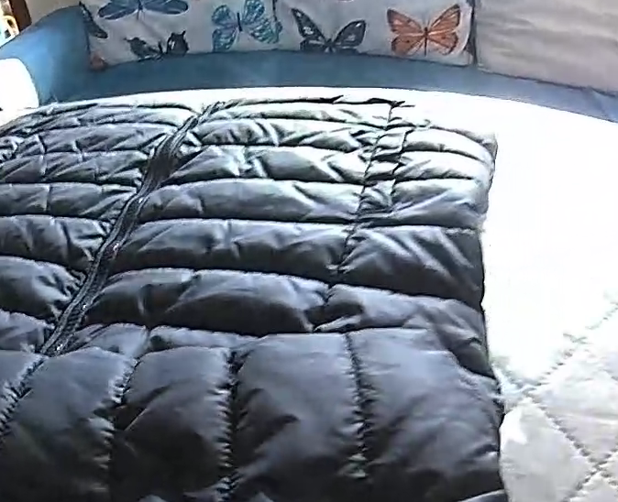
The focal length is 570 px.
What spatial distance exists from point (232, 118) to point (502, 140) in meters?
0.229

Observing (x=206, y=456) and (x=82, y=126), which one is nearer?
(x=206, y=456)

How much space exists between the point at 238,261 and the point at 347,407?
0.414ft

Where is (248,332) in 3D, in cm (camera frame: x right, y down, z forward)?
(-2.7, 3.7, 25.0)

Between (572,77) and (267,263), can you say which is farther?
(572,77)

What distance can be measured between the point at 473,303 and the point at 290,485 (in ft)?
0.464

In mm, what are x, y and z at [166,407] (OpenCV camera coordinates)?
(-47, 52, 178)

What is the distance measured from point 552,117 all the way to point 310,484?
47.1 cm

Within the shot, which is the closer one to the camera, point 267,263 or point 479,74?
point 267,263

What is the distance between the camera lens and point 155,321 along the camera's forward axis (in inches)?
10.34

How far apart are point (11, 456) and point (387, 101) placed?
0.391 m

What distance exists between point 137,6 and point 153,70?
21.8 centimetres

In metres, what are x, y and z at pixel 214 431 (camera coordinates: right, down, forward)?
(-0.030, 0.057, 0.171)

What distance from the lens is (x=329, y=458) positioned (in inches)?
6.40

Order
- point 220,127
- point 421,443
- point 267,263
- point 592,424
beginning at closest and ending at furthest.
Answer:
point 421,443 < point 592,424 < point 267,263 < point 220,127

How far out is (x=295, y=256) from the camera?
0.282m

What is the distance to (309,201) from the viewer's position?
320 mm

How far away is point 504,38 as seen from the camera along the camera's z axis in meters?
1.423

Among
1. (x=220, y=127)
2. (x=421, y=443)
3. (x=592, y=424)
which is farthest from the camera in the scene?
(x=220, y=127)

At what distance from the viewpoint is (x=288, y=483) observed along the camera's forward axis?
0.159 m

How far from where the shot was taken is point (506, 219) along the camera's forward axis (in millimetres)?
370

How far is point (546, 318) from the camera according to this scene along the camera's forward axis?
29.2cm

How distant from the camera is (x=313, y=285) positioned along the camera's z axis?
10.62 inches
